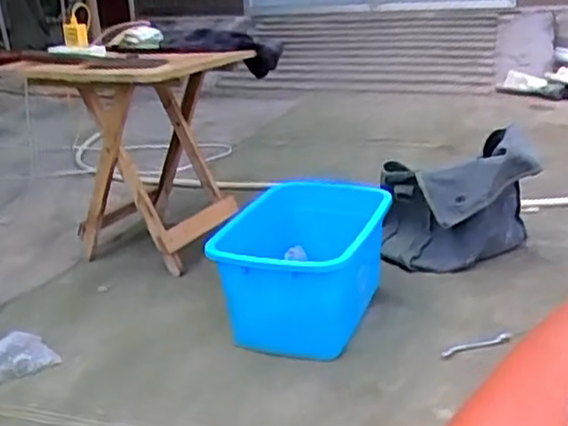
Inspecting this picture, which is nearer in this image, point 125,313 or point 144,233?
point 125,313

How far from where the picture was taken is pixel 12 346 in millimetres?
1236

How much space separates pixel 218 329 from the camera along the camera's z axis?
136.8 centimetres

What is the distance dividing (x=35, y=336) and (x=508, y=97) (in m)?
1.984

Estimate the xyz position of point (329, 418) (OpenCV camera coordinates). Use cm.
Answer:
(7.0, 31.8, 106.7)

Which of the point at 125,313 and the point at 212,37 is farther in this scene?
the point at 212,37

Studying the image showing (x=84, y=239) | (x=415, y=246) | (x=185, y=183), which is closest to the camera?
(x=415, y=246)

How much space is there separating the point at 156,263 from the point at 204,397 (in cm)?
58.4

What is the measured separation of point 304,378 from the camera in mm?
1172

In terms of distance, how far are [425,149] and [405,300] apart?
3.067 ft

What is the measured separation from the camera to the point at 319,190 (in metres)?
1.382

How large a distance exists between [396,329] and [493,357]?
19.1 cm

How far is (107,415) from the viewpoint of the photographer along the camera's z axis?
1116mm

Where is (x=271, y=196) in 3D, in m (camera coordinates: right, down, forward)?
(-0.024, -0.033, 1.339)

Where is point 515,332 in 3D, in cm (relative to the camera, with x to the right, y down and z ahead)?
(42.2, 21.8, 125.4)

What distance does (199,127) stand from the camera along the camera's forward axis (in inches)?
108.68

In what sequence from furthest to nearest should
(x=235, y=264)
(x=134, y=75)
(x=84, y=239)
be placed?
(x=84, y=239)
(x=134, y=75)
(x=235, y=264)

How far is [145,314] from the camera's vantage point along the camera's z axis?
140.4 cm

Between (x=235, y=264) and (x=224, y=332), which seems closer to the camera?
(x=235, y=264)

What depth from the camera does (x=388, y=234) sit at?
1.506 m

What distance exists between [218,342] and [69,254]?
2.033 ft

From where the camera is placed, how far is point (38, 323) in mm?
1327

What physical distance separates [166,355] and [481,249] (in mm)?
711
